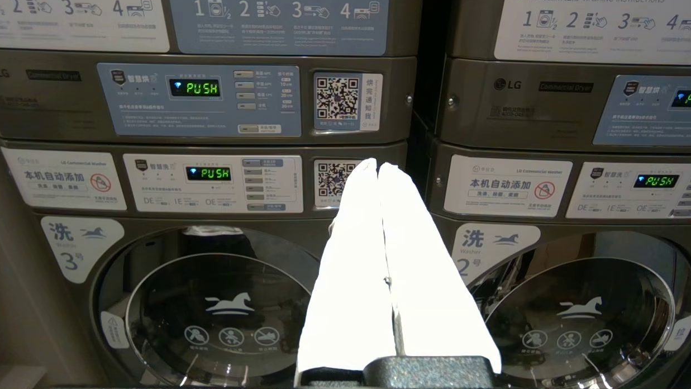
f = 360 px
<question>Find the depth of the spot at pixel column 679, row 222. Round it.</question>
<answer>Roughly 65 cm</answer>
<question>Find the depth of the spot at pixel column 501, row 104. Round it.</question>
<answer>Roughly 55 cm</answer>
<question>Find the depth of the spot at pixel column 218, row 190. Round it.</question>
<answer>Roughly 60 cm</answer>
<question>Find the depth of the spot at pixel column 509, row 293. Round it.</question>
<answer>Roughly 73 cm</answer>
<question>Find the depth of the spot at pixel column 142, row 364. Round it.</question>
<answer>Roughly 81 cm</answer>
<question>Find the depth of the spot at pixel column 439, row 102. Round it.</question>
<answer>Roughly 59 cm</answer>
